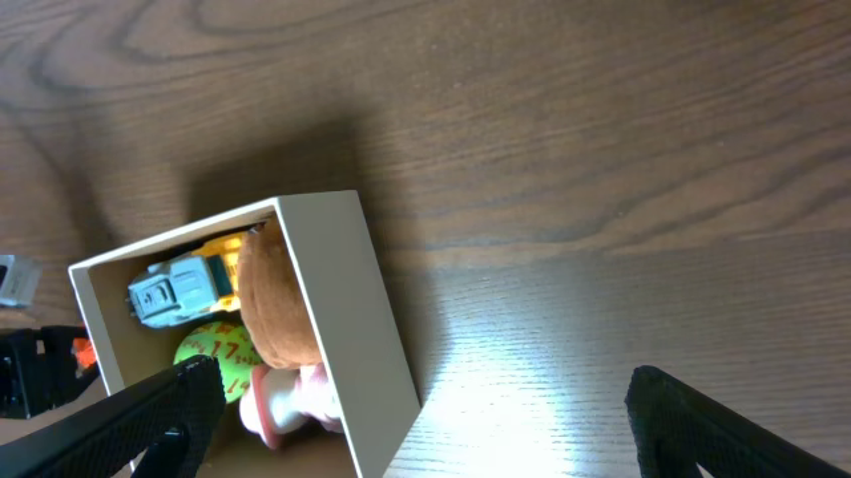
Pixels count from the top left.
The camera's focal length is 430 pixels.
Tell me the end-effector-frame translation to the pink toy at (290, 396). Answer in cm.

left: 10.1 centimeters, down: 17.6 centimeters, forward: 17.6 centimeters

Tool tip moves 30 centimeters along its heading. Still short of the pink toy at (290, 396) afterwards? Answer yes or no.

no

